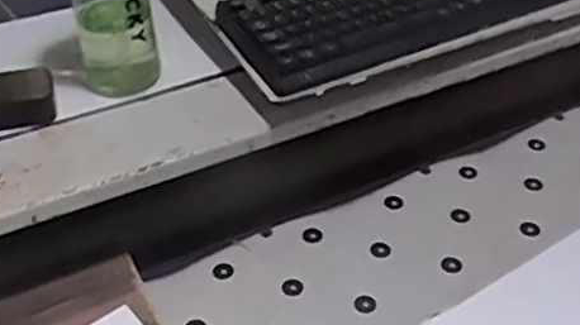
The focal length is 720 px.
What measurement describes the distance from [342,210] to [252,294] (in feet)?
0.455

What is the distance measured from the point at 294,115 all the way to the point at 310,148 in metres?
0.561

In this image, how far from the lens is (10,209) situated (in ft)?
1.982

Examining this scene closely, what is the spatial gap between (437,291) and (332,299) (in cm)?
10.4

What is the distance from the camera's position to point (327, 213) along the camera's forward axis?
2.455ft

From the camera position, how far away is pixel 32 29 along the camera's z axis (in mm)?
728

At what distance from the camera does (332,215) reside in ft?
2.447

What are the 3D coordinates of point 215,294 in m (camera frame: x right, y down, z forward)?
(-0.070, 0.124, 0.680)

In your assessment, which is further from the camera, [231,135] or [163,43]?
[163,43]

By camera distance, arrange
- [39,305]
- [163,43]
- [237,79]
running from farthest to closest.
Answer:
[163,43] → [237,79] → [39,305]

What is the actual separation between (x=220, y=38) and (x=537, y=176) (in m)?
0.372

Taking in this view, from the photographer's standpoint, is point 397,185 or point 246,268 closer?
point 246,268

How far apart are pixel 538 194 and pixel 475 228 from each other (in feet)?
0.293

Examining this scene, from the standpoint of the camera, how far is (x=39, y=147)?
657mm

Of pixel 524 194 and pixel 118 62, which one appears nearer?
pixel 118 62

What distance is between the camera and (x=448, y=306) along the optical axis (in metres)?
0.686

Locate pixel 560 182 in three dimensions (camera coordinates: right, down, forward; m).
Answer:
(0.292, 0.022, 0.781)

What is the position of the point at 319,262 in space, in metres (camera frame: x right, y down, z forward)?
(0.029, 0.098, 0.709)

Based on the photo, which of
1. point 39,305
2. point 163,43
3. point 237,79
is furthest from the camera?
point 163,43

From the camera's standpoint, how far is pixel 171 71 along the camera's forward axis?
79.3 centimetres

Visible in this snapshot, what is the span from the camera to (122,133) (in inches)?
26.56

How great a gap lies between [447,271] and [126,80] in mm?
366

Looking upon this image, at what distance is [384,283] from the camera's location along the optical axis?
0.685 metres
